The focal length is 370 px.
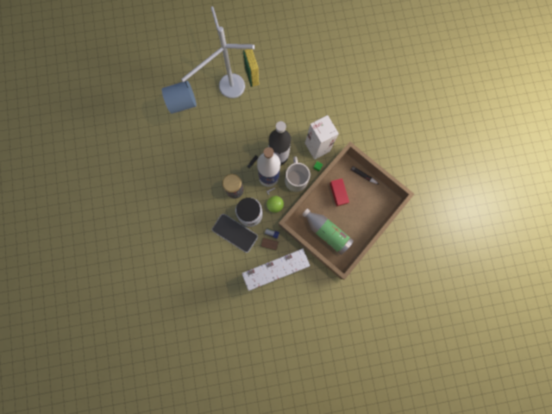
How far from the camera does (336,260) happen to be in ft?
4.46

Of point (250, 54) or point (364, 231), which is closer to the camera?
point (250, 54)

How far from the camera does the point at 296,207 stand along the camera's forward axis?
131.5cm

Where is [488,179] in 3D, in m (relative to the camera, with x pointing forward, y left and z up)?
(1.423, -0.816, 0.104)

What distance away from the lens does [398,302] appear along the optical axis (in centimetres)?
133.9

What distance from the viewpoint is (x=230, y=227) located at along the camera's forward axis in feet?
4.48

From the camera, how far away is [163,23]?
4.955 ft

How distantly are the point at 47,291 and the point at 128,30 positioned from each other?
3.465ft

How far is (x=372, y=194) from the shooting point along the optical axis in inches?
55.20

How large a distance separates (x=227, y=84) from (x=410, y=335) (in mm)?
1163

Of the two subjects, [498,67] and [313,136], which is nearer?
[313,136]

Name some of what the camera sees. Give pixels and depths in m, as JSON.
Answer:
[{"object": "box", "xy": [321, 137], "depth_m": 1.239}, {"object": "block", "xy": [339, 192], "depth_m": 1.360}, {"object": "bottle", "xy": [280, 141], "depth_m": 1.201}, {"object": "sponge", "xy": [251, 67], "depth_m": 1.168}]

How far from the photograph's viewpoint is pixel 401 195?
4.549ft

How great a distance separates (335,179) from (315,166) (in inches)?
3.69

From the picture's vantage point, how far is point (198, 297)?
133.0 cm

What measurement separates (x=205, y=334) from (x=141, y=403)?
0.31 m

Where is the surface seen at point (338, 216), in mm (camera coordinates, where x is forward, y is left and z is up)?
(1386, -234, -34)

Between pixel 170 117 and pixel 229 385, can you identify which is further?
pixel 170 117
